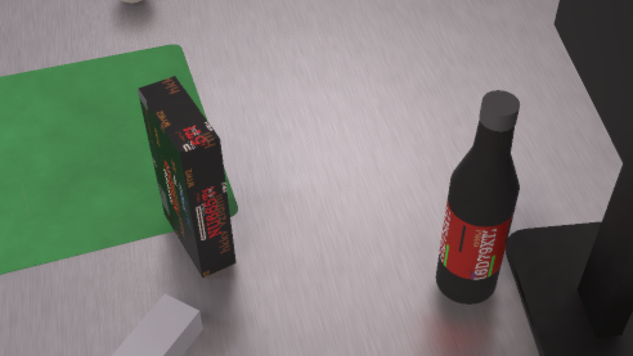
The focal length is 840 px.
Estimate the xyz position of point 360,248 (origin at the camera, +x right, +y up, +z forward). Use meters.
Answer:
(0.045, -0.072, 0.848)

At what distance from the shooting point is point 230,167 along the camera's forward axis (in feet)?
3.045

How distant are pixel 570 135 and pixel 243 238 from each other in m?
0.397

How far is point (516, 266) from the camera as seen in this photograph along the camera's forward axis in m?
0.817

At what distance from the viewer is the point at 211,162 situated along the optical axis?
72.5 cm

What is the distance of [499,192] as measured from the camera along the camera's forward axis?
692 millimetres

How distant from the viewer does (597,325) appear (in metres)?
0.752

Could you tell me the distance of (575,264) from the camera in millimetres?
818

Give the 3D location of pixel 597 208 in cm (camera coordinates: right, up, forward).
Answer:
(30.0, -3.3, 88.0)

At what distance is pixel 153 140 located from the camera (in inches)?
30.70

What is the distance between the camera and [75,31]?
43.29 inches
